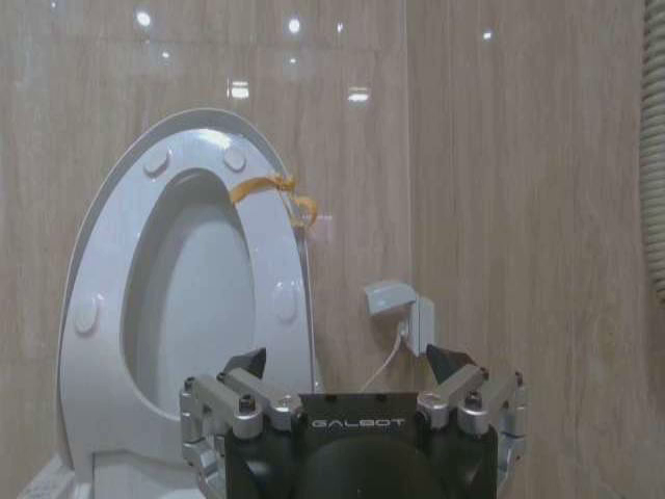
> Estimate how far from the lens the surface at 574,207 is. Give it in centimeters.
approx. 34.8 centimeters
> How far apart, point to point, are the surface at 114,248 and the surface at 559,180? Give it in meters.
approx. 0.607 meters
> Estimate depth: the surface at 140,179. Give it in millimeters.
approx. 545 millimeters
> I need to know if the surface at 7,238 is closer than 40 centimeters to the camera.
no
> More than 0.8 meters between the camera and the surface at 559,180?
no
